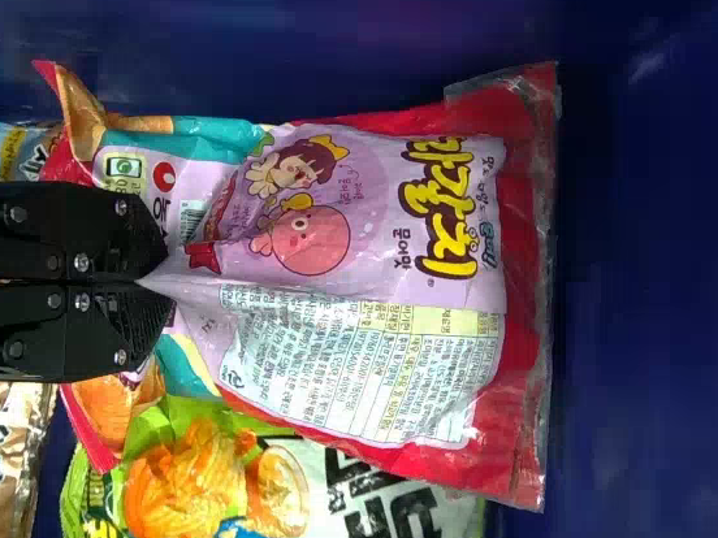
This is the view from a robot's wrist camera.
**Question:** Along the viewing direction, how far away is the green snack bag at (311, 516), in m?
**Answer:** Approx. 0.228m

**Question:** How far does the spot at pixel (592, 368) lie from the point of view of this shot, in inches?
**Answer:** Approx. 8.5in

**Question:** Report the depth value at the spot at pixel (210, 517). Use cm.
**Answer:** Approx. 22.3cm

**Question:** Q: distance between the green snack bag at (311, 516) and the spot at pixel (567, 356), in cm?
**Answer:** Approx. 13.7cm

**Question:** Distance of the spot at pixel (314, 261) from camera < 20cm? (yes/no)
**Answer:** Yes

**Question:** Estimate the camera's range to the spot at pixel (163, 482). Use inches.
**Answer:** Approx. 9.0in

